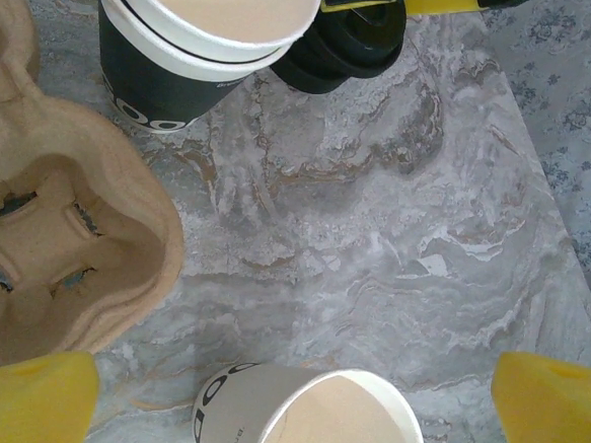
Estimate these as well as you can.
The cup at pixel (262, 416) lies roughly 7.3 centimetres from the fingertips.
